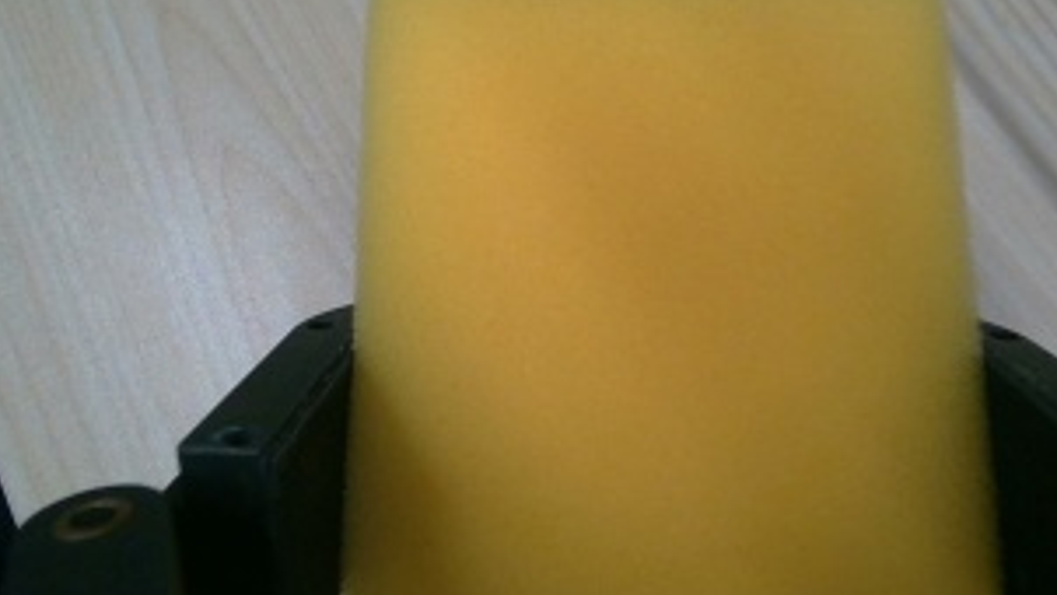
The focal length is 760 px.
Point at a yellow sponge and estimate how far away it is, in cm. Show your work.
Location: (670, 512)
Opposite edges: (358, 337), (974, 337)
Span in the image = 974 - 358 = 616 px
Real span ≈ 6.9 cm
Distance from the camera = focal length × real span / span in the image = 760 × 6.9 / 616 = 8.5 cm
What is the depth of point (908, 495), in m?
0.080
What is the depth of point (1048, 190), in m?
0.158
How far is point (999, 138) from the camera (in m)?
0.160
